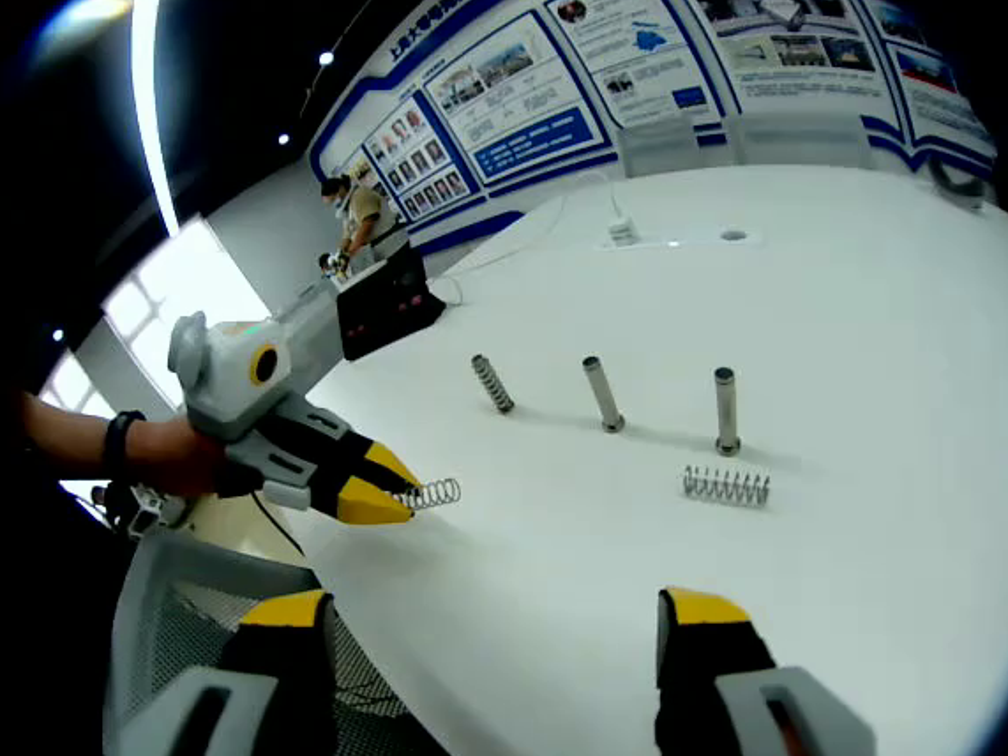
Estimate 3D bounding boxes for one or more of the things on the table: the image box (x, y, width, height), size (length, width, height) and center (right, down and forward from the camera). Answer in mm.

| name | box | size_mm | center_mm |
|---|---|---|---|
| metal pin | [715, 367, 26, 90] | [14, 11, 57] | [125, 18, 182] |

